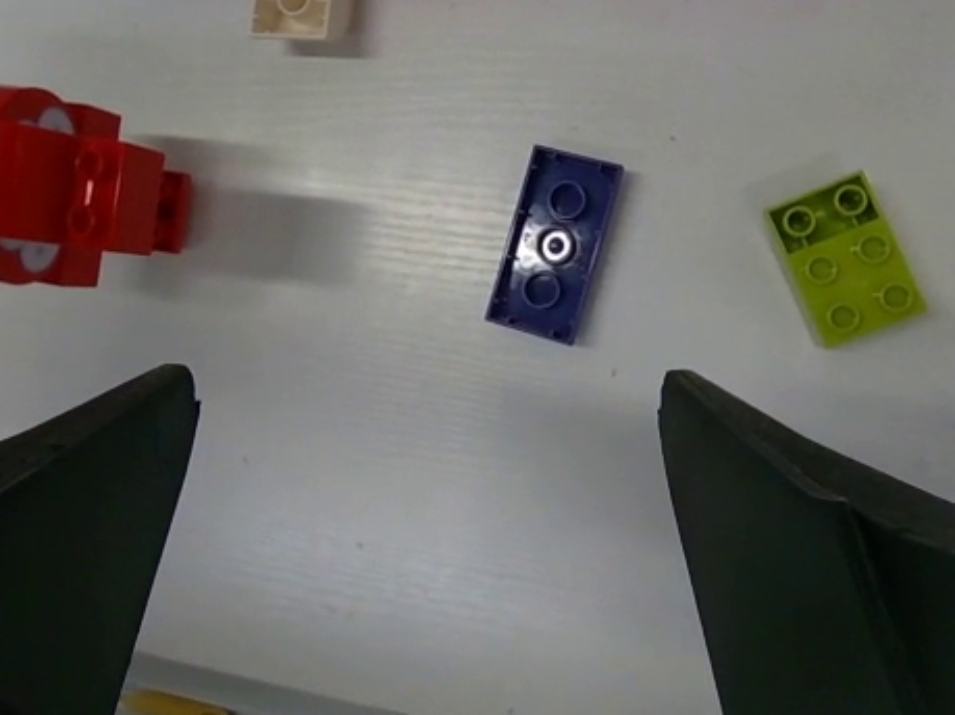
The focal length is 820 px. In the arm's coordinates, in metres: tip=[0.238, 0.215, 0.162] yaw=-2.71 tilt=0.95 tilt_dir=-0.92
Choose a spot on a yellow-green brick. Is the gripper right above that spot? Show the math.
Yellow-green brick: at (849, 277)
Going straight down, the gripper lands at: (562, 355)
Offset right in the picture ≈ 0.092 m
Offset up in the picture ≈ 0.025 m
Picture right, in the arm's axes = (cos(yaw), sin(yaw)) = (cos(-2.71), sin(-2.71)) = (-0.908, -0.418)
Picture up, in the arm's axes = (-sin(yaw), cos(yaw)) = (0.418, -0.908)
Move = offset right × picture right + offset up × picture up = 0.092 × (-0.908, -0.418) + 0.025 × (0.418, -0.908) = (-0.073, -0.061) m
Goal = tip + move = (0.238, 0.215) + (-0.073, -0.061) = (0.165, 0.154) m
Length of the move = √((-0.073)² + (-0.061)²) = 0.095 m
Lined up (within 0.02 m)? 0.095 ≥ 0.02, so no
